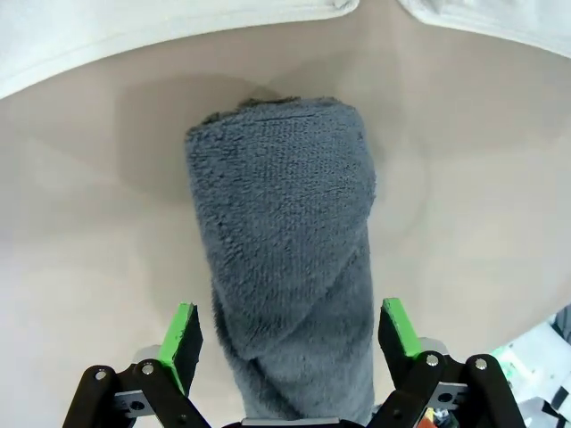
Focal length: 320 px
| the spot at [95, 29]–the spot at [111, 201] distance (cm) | 9.6 |
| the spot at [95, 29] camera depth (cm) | 12.6 |
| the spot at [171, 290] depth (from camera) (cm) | 18.5 |
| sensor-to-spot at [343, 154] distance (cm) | 11.6 |
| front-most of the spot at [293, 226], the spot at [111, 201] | spot at [293, 226] |
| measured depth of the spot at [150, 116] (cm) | 15.6 |
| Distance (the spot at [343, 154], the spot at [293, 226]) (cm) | 3.2 |
